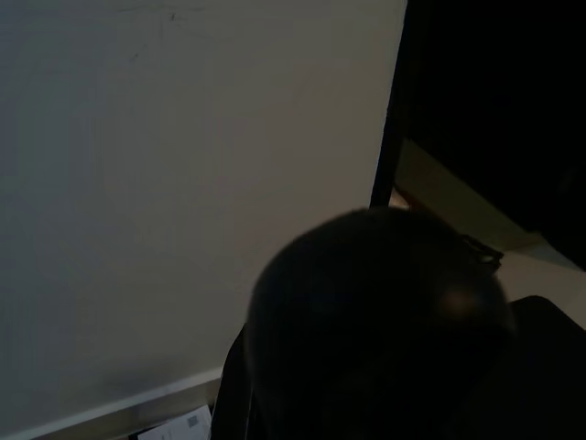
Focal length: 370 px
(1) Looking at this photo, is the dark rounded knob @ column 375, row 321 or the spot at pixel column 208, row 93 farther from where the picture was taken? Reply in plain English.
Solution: Looking at the dark rounded knob @ column 375, row 321 and the spot at pixel column 208, row 93, the one further back is the spot at pixel column 208, row 93.
